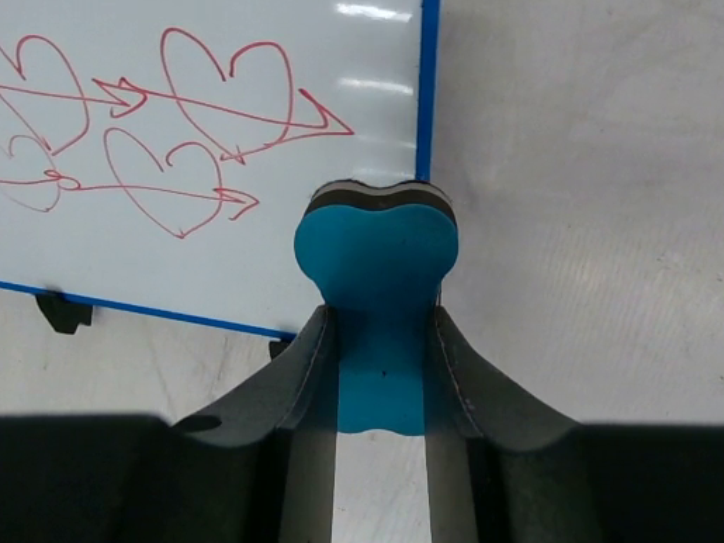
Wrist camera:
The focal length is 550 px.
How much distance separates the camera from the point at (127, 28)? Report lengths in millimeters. 203 millimeters
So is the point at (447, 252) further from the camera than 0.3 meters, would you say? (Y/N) N
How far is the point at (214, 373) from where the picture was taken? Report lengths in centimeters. 35.2 centimeters
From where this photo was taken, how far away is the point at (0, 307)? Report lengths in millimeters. 391 millimeters
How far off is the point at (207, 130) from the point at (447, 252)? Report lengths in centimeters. 12.7 centimeters
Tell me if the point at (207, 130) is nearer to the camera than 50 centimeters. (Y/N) Y
